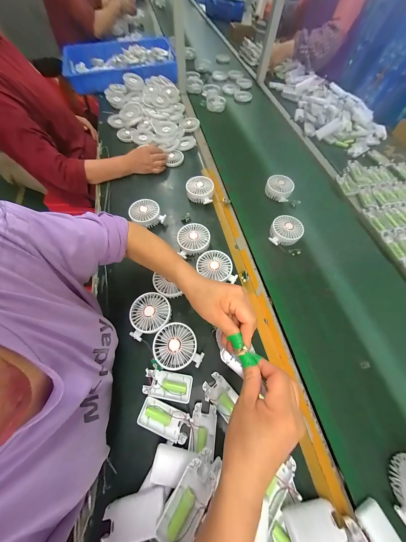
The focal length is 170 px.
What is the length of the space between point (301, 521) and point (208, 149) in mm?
945

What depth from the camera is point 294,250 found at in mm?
487

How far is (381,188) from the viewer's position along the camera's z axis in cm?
58.3

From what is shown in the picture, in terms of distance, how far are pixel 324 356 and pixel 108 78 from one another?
135.4 cm

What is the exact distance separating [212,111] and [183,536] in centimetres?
120.7

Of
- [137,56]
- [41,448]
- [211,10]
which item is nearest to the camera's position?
[41,448]

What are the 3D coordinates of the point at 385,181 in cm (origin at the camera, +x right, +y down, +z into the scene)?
(62.9, -30.9, 59.7)

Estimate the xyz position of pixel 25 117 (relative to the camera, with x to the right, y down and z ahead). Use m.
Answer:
(-0.474, -0.412, 0.464)

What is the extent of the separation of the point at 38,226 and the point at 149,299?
245 millimetres

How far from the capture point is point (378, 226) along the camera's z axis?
1.696 feet

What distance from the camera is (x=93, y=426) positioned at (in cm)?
23.1

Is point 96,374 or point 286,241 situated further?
point 286,241

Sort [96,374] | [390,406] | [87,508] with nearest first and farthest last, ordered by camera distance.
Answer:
[96,374] < [87,508] < [390,406]

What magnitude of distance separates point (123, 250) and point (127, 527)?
1.364 feet

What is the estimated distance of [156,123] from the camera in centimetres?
66.5

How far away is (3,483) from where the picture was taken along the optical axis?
0.138m

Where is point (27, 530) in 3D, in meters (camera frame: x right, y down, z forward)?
(-0.145, 0.214, 0.143)

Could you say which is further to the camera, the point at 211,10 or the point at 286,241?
the point at 211,10

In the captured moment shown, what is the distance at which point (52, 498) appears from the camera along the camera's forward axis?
163 millimetres

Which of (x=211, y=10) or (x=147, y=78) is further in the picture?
(x=211, y=10)

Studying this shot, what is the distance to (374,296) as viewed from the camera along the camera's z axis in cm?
54.2

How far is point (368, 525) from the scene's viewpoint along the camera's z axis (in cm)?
26.8

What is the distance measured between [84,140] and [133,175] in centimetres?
29.4
